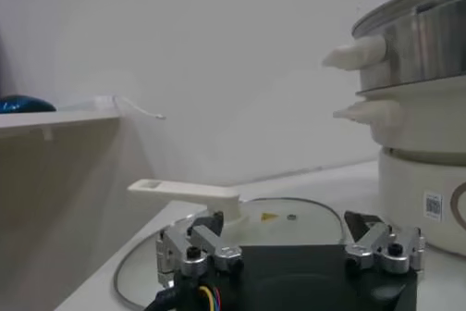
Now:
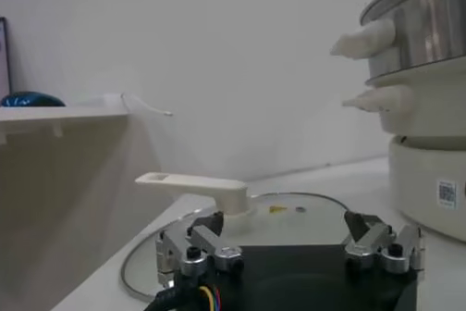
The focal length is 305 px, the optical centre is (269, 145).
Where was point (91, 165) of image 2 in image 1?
[82, 167]
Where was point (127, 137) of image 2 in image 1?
[118, 140]
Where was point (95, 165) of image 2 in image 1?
[86, 167]
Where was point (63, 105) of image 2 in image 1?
[53, 109]
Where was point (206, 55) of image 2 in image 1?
[199, 58]
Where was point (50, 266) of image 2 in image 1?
[38, 269]
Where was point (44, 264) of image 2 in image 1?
[33, 267]
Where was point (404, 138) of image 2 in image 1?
[393, 149]
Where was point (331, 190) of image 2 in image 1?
[322, 195]
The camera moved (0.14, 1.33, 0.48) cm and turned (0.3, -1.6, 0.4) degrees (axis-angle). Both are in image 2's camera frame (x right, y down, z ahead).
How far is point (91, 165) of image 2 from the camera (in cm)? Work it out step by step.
Same point in image 1: (82, 167)
Lens distortion: small
Without the rotation = (82, 167) rotated by (-0.3, 1.6, -0.4) degrees = (94, 169)
Parallax in y = 169 - 165 = 4 px, too small to triangulate
Depth ≈ 73.8 cm
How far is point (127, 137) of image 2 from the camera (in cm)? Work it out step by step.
Same point in image 1: (118, 140)
Lens distortion: small
Without the rotation = (118, 140) rotated by (-0.3, 1.6, -0.4) degrees = (128, 143)
Parallax in y = 143 - 137 = 6 px, too small to triangulate
Depth ≈ 72.1 cm
